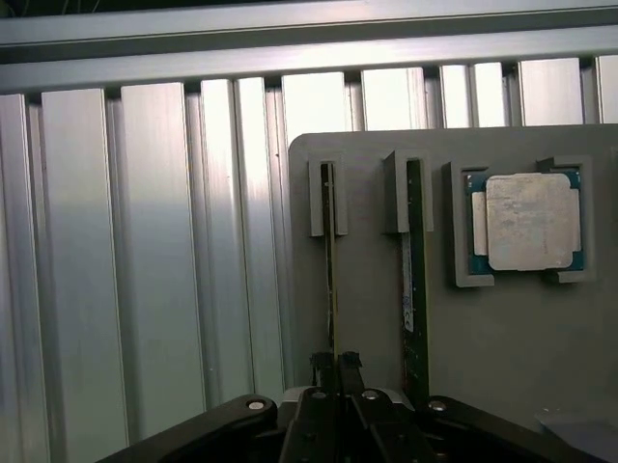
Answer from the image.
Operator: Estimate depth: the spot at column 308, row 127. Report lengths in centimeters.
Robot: Relative to the camera, the spot at column 308, row 127 sits at a depth of 18.8 centimeters.
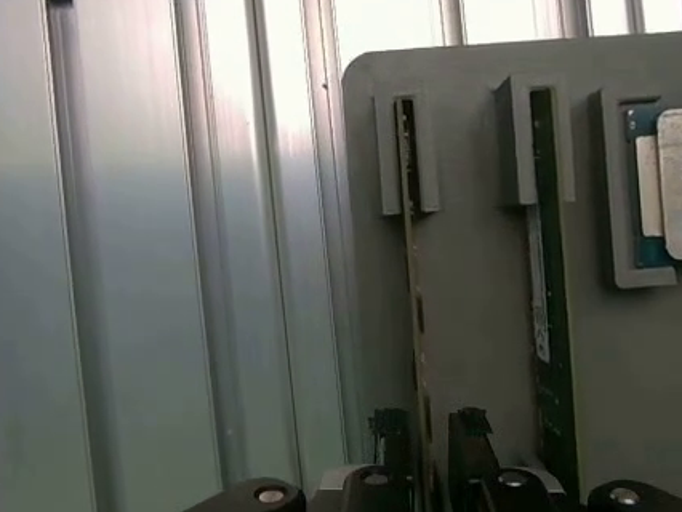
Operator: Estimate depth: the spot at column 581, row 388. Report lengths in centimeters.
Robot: Relative to the camera, the spot at column 581, row 388 sits at a depth of 18.7 centimeters.
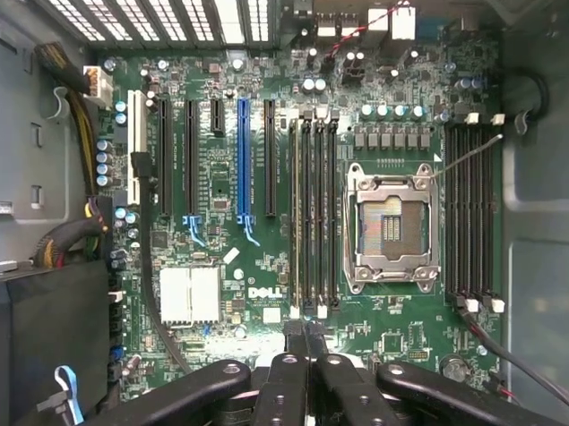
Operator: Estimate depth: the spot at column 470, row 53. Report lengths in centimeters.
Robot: Relative to the camera, the spot at column 470, row 53 sits at a depth of 28.6 centimeters.
